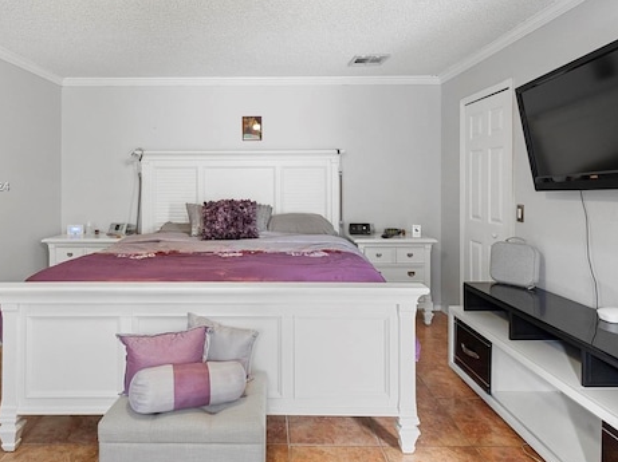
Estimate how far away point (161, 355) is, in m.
1.75
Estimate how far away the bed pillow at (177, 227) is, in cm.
399.8
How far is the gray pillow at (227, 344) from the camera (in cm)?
184.8
